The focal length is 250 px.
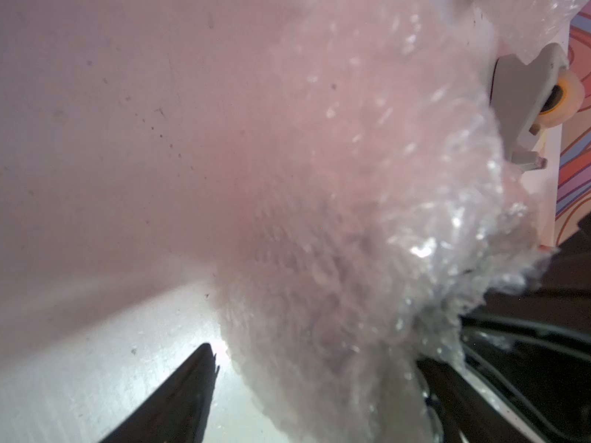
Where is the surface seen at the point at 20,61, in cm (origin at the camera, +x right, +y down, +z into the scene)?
(-9.0, -4.9, 8.6)

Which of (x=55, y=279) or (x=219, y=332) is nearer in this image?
(x=55, y=279)

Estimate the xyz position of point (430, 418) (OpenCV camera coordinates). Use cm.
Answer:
(4.4, 6.0, 7.9)

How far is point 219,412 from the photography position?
0.452ft

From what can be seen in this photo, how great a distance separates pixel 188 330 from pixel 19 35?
0.12m

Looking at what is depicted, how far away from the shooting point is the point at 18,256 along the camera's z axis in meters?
0.09

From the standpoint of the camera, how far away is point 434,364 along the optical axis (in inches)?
3.11

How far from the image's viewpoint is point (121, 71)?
0.10 m

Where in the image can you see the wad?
[340,230]

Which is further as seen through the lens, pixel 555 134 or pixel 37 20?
pixel 555 134

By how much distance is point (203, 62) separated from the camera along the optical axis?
11.2cm

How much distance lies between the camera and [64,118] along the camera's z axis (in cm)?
9.3

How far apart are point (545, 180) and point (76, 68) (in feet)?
1.84

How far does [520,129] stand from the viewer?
0.756 feet

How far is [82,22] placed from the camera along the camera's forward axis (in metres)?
0.09

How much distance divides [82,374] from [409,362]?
0.13m

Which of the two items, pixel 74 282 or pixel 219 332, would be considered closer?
pixel 74 282

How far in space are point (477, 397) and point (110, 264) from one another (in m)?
0.13
